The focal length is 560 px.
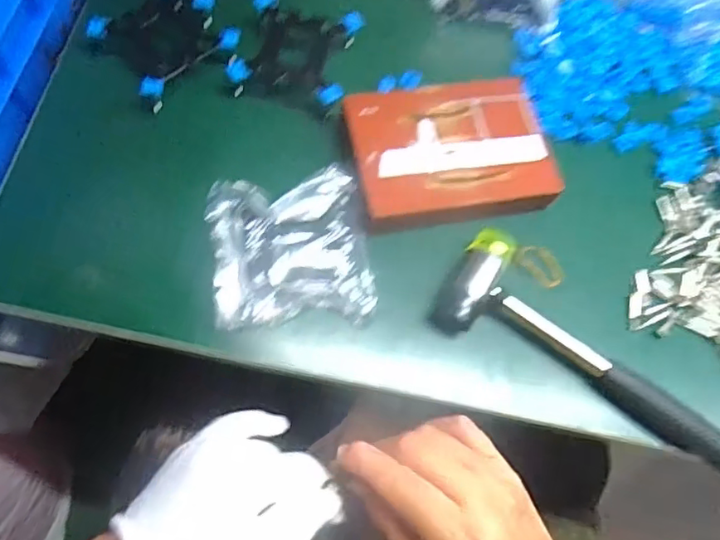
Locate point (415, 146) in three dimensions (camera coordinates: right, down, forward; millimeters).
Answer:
(38, -90, 408)

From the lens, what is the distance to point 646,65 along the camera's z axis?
19.64 inches

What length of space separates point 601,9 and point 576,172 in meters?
0.17

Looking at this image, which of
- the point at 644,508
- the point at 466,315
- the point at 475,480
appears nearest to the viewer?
the point at 475,480

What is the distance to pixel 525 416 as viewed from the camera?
1.261 feet

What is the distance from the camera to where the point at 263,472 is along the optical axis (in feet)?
1.07

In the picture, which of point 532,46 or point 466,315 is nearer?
point 466,315

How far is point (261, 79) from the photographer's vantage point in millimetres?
441

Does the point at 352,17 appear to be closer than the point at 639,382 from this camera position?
No

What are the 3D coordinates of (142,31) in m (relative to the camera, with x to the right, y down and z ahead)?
(-0.178, -0.195, 0.431)

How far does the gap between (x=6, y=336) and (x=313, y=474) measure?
347mm

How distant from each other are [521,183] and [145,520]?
323mm

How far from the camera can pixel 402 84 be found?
458mm

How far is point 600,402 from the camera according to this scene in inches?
15.16

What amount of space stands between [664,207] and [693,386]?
0.13 metres

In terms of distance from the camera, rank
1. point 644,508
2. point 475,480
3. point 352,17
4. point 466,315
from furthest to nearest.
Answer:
point 644,508, point 352,17, point 466,315, point 475,480

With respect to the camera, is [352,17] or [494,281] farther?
[352,17]

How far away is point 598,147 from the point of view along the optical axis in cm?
46.7

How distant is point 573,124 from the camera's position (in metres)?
0.47

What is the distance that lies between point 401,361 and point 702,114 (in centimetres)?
33.3

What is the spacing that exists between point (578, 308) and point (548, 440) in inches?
11.29

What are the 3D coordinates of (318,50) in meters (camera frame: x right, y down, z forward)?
(-0.034, -0.176, 0.439)

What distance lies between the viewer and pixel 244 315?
36.7cm
